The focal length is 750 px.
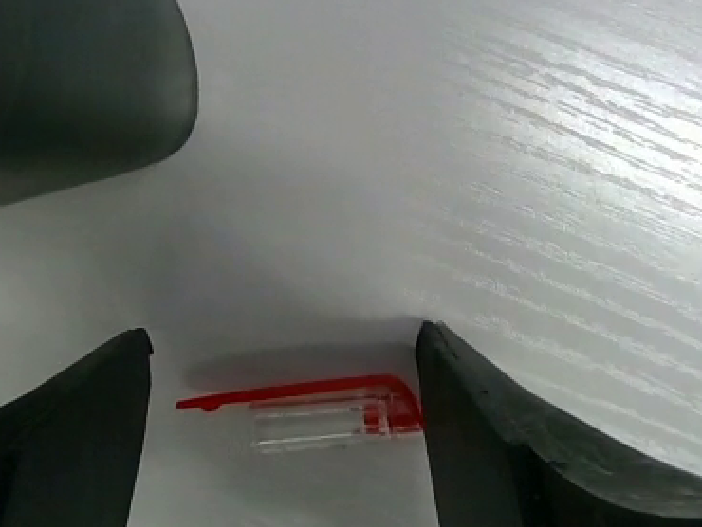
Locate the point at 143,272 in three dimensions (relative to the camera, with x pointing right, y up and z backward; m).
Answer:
(-0.044, -0.002, -0.158)

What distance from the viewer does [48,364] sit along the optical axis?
0.160 meters

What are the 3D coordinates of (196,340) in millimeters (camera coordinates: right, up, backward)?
(-33, -16, -158)

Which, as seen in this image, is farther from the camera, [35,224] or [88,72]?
[35,224]

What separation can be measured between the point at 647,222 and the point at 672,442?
0.045 meters

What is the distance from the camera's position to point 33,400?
4.01 inches

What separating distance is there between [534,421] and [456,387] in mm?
20

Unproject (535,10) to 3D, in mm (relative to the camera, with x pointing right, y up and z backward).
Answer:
(36, 50, -149)

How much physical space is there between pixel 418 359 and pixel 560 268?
34 mm

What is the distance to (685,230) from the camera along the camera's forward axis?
152 millimetres

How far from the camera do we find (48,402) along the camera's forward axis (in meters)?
0.100

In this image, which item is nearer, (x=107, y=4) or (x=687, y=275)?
(x=107, y=4)

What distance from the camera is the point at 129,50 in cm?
10.9

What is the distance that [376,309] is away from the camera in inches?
6.14

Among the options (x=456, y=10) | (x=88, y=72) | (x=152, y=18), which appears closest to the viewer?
(x=88, y=72)

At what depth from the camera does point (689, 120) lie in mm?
150

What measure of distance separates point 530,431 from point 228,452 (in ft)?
0.280

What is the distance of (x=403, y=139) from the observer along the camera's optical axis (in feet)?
0.500

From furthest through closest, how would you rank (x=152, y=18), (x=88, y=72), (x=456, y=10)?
1. (x=456, y=10)
2. (x=152, y=18)
3. (x=88, y=72)

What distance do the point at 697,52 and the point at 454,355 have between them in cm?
7.9

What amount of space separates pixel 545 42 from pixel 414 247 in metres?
0.048

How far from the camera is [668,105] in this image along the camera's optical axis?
0.150 m
